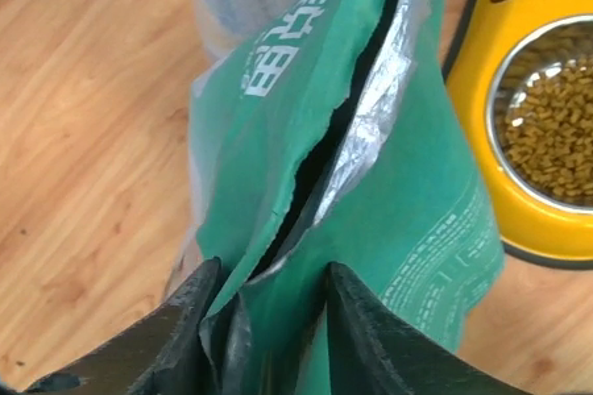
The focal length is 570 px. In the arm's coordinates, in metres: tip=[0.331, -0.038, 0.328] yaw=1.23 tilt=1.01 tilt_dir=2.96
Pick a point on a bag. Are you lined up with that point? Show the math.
Bag: at (338, 177)
Going straight down, the gripper lands at: (275, 275)
Offset right in the picture ≈ 0.019 m
Offset up in the picture ≈ 0.022 m
Picture right, in the arm's axes = (cos(yaw), sin(yaw)) = (cos(1.23), sin(1.23)) = (0.334, 0.942)
Picture up, in the arm's axes = (-sin(yaw), cos(yaw)) = (-0.942, 0.334)
Move = offset right · picture right + offset up · picture up = 0.019 · (0.334, 0.942) + 0.022 · (-0.942, 0.334) = (-0.014, 0.025) m
New position = tip + move = (0.331, -0.038) + (-0.014, 0.025) = (0.317, -0.013) m
Length of the move = √((-0.014)² + 0.025²) = 0.029 m
Lined up (within 0.02 m)? 0.029 ≥ 0.02, so no
